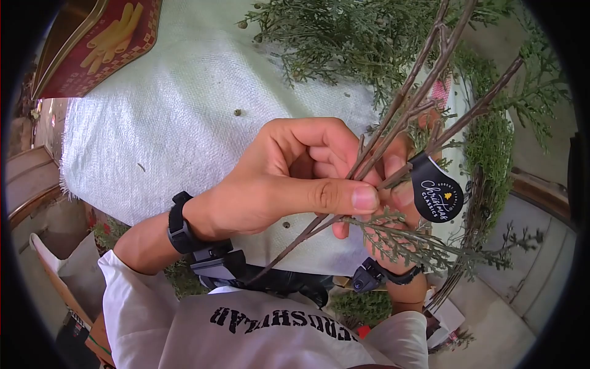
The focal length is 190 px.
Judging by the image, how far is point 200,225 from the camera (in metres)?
0.148

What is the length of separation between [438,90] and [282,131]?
26.3cm

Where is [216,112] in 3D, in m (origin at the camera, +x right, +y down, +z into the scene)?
(-0.082, -0.072, 0.179)

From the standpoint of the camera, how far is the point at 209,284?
1.195 feet

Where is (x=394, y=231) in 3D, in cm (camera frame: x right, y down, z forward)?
(5.4, 2.7, 8.9)

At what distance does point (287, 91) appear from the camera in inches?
7.19

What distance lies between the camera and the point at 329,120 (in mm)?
116

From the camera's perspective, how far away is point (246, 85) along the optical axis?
0.544 feet

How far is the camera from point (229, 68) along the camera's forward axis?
160 mm

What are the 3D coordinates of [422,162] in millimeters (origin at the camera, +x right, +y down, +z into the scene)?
(55, -8, 68)

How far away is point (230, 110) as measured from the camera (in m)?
0.182

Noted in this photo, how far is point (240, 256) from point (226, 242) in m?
0.022

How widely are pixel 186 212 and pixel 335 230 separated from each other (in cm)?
12.9

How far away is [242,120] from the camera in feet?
0.614

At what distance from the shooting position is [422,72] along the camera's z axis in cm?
20.0
